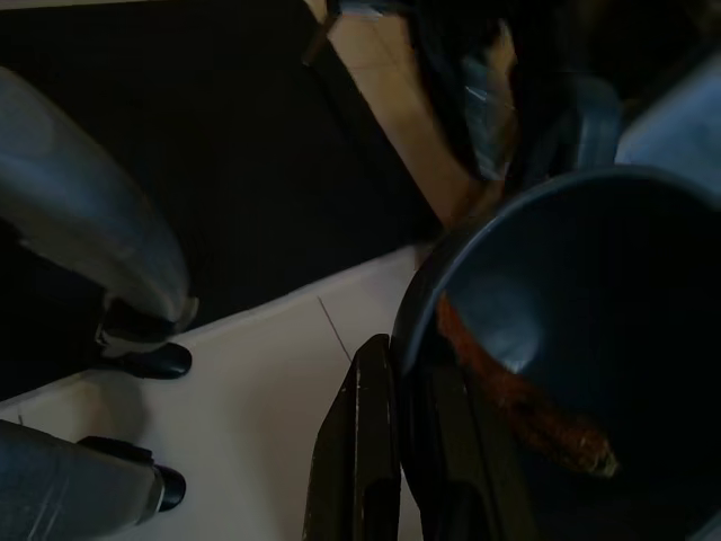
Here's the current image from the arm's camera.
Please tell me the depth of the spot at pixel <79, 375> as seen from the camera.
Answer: 720 mm
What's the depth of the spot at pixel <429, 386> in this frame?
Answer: 82 mm
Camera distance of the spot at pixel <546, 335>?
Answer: 154 mm
